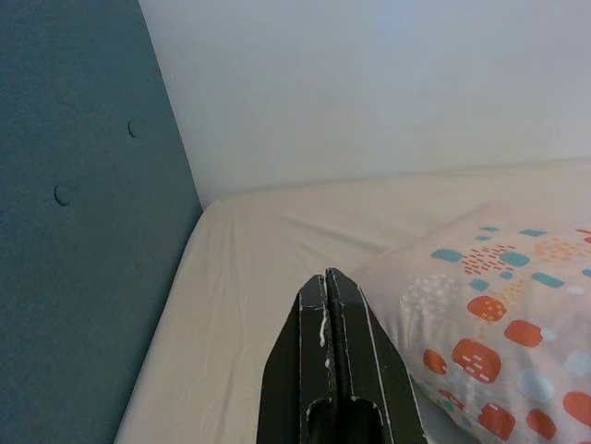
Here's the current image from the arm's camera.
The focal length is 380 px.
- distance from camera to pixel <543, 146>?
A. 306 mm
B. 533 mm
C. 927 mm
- C
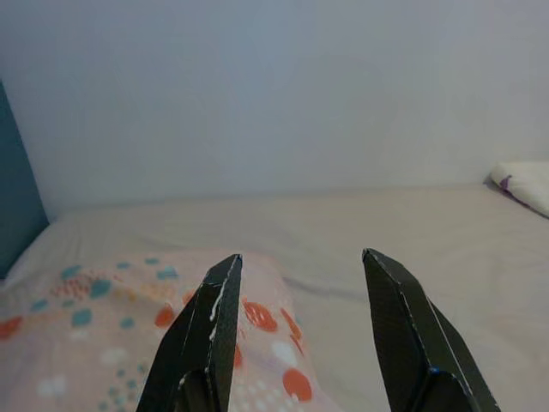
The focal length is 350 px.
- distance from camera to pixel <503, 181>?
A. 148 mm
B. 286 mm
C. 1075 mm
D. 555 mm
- C
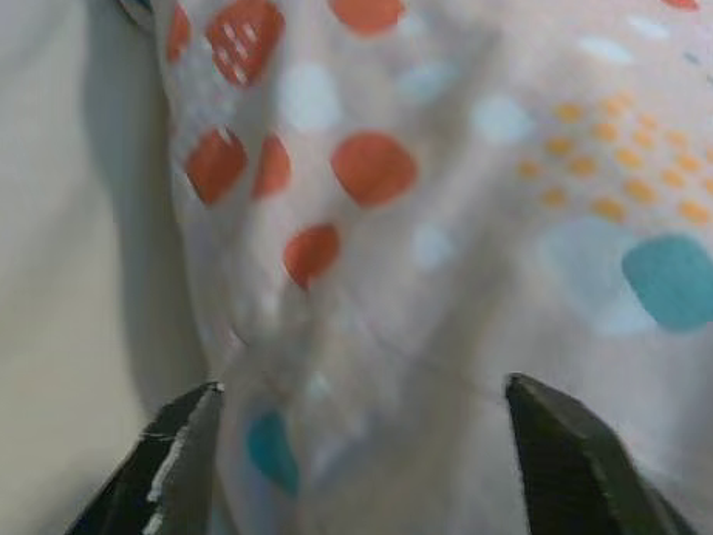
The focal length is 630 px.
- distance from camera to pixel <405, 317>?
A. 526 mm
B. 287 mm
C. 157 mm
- C
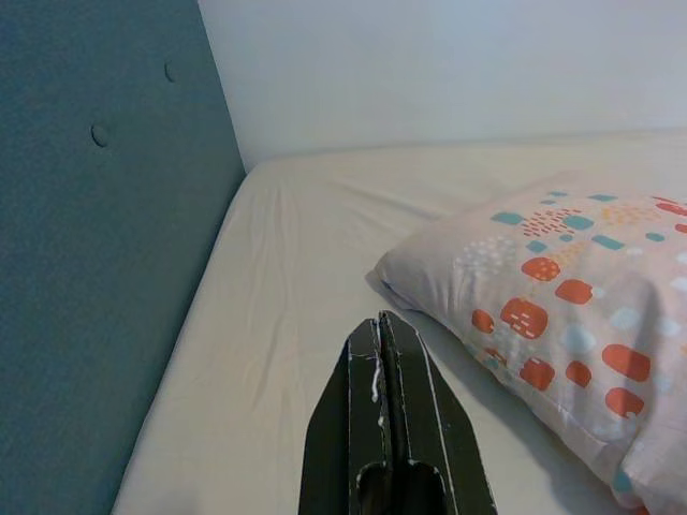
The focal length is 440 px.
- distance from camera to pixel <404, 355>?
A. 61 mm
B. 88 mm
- B
